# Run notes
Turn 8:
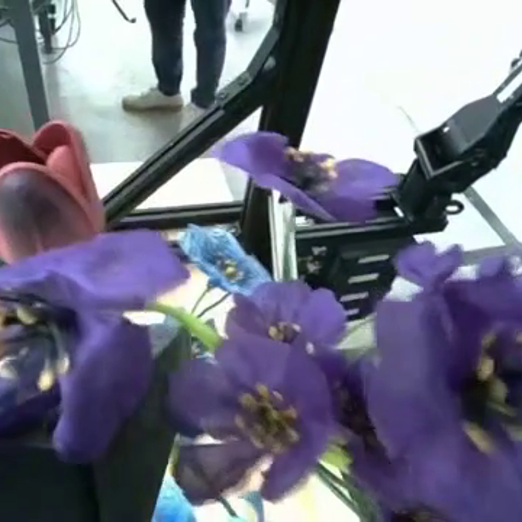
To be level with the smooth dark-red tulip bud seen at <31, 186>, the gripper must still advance 0.9 inches.
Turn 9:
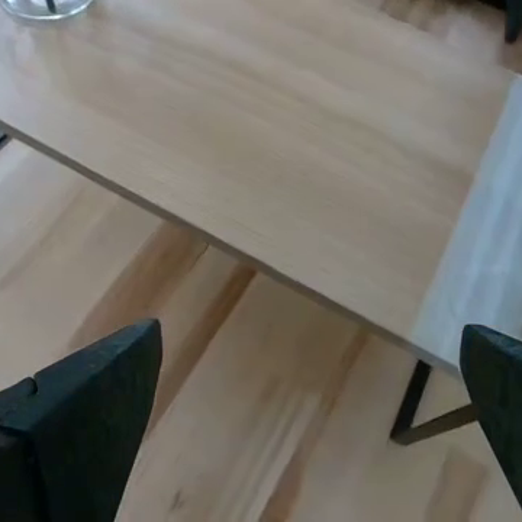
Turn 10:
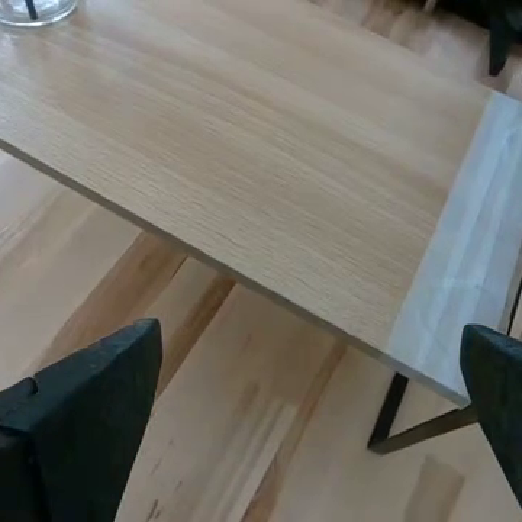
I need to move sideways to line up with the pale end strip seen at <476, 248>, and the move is 3.5 inches to the right.
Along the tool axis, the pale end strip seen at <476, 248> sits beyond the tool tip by 5.0 inches.
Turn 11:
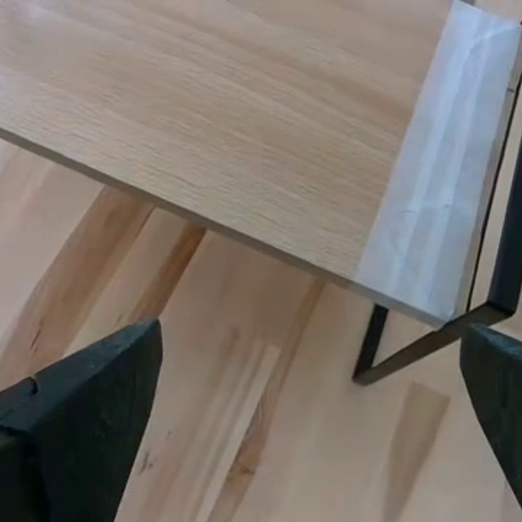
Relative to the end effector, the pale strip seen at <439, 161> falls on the right.
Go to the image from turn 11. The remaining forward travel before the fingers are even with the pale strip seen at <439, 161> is 5.3 inches.
